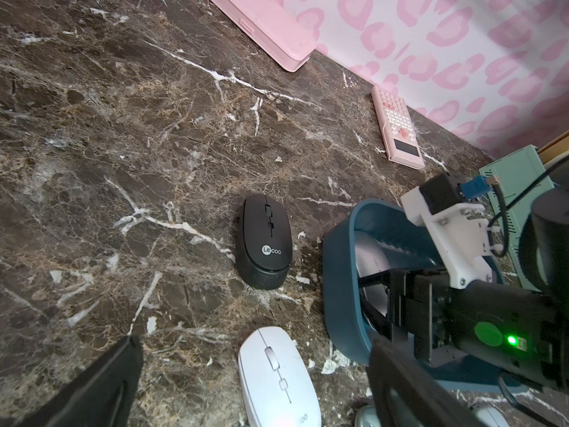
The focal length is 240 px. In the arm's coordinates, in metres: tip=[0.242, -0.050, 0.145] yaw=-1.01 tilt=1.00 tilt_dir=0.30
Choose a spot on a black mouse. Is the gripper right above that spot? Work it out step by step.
Black mouse: pixel (264, 235)
Spot straight below the gripper: (195, 346)
Gap right in the picture ≈ 0.054 m
Gap up in the picture ≈ 0.093 m
Picture right, in the arm's axes = (cos(yaw), sin(yaw)) = (cos(-1.01), sin(-1.01)) = (0.532, -0.847)
Picture up, in the arm's axes = (-sin(yaw), cos(yaw)) = (0.847, 0.532)
Move = gap right × picture right + gap up × picture up = 0.054 × (0.532, -0.847) + 0.093 × (0.847, 0.532) = (0.107, 0.004) m
Goal = tip + move = (0.242, -0.050) + (0.107, 0.004) = (0.349, -0.046) m
Length of the move = √(0.107² + 0.004²) = 0.107 m
Lined up (within 0.02 m)? 0.107 ≥ 0.02, so no
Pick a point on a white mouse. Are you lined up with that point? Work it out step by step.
White mouse: pixel (281, 399)
Spot straight below the gripper: (195, 346)
Gap right in the picture ≈ 0.068 m
Gap up in the picture ≈ -0.035 m
Picture right, in the arm's axes = (cos(yaw), sin(yaw)) = (cos(-1.01), sin(-1.01)) = (0.532, -0.847)
Picture up, in the arm's axes = (-sin(yaw), cos(yaw)) = (0.847, 0.532)
Move = gap right × picture right + gap up × picture up = 0.068 × (0.532, -0.847) + (-0.035) × (0.847, 0.532) = (0.007, -0.076) m
Goal = tip + move = (0.242, -0.050) + (0.007, -0.076) = (0.249, -0.126) m
Length of the move = √(0.007² + (-0.076)²) = 0.076 m
Lined up (within 0.02 m)? 0.076 ≥ 0.02, so no
